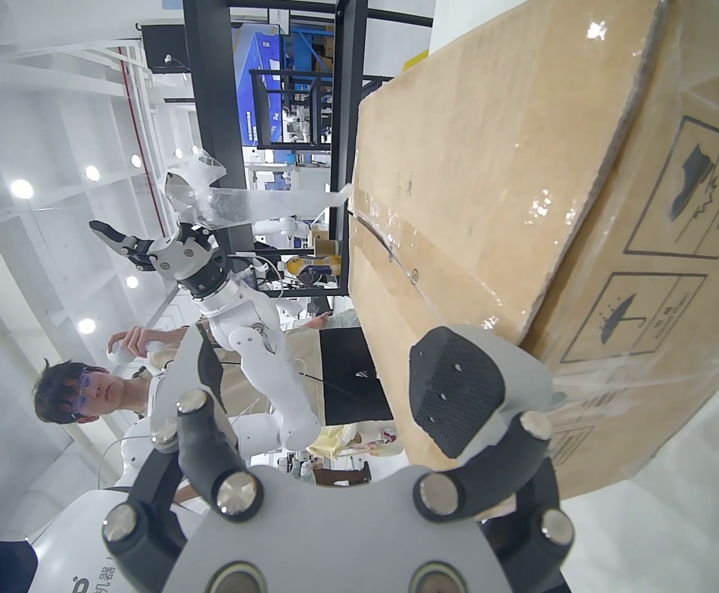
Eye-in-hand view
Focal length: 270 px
Input: Could you figure out which of the spot at pixel column 222, row 87 and the spot at pixel column 466, row 252 is farther away? Answer in a sentence.
Output: The spot at pixel column 222, row 87 is further.
Input: Guess how far the spot at pixel column 203, row 35 is from the lens. Tell me briefly.
Output: 509 millimeters, roughly.
Input: Would you say the spot at pixel column 55, row 183 lies more than 6100 millimeters from where the camera is?
Output: nope
Input: What's the distance to the spot at pixel column 465, row 164 from the camera position? Tell me briefly.
Output: Around 116 millimeters.
Input: In the actual world, the spot at pixel column 222, row 87 is how far from the spot at pixel column 497, row 298? Tell me briefly.
Output: Close to 818 millimeters.
Input: Where along the depth axis is the spot at pixel column 497, row 298, counting from the camera? Tell me briefly.
Output: About 104 millimeters from the camera.
Input: I'd like to know the distance between the spot at pixel column 466, row 252 and the spot at pixel column 55, row 183. Tell me briefly.
Output: 4471 millimeters or so.
Input: How far are the spot at pixel column 606, row 492 and the spot at pixel column 203, row 35 from each other? Tell me briefly.
Output: Approximately 913 millimeters.
